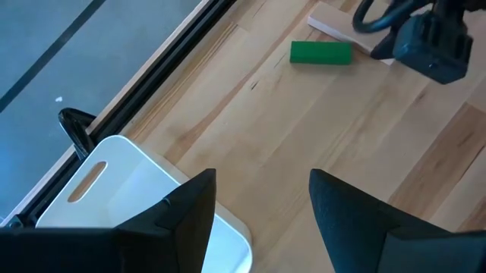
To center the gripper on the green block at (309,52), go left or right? For the green block at (309,52), it's right.
